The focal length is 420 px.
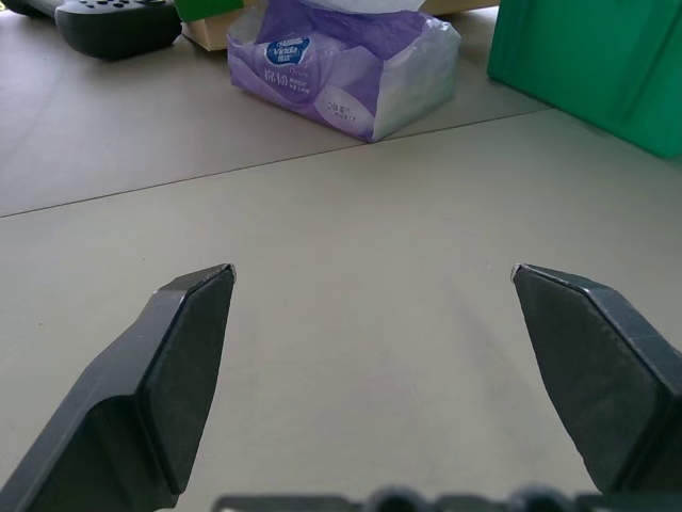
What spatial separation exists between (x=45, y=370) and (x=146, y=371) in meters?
0.095

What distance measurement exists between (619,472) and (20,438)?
0.460ft

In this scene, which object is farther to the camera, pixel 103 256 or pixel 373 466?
pixel 103 256

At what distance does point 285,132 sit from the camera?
0.793 ft

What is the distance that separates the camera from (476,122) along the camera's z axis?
258 mm

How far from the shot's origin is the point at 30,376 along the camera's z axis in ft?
0.420

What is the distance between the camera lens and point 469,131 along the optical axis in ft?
0.819

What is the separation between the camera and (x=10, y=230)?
0.592 feet

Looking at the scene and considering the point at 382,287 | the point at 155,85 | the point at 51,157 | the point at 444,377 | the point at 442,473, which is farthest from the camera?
the point at 155,85

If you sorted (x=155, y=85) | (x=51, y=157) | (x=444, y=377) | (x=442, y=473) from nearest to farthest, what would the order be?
(x=442, y=473) → (x=444, y=377) → (x=51, y=157) → (x=155, y=85)

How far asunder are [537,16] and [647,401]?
0.275m

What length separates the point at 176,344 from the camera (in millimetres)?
69

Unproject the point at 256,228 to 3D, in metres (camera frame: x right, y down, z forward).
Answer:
(-0.037, -0.013, 0.182)

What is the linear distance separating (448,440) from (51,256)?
0.540 feet

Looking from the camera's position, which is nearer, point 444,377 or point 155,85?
point 444,377

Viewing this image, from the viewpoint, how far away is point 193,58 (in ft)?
1.086

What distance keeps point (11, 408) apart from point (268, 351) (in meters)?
0.075

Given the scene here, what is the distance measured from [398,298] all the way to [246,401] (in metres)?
0.064

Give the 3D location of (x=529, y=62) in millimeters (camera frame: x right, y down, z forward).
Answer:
(126, -131, 279)

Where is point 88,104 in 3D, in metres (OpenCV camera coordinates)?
(-0.165, -0.101, 0.271)

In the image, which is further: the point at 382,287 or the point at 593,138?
the point at 593,138

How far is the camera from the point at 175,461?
0.068 m

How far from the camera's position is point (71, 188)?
0.669ft
